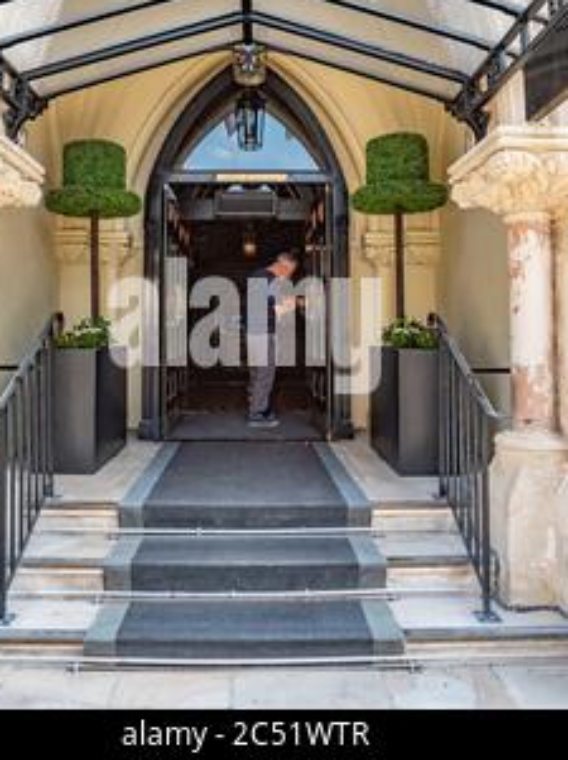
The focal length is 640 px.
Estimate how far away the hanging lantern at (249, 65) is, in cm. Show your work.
Opposite edges: (250, 44), (250, 87)
True size: about 25.5 cm
Apparent size = 87 - 44 = 43 px
Depth = focal length * true size / apparent size = 640 * 25.5 / 43 = 379.5 cm
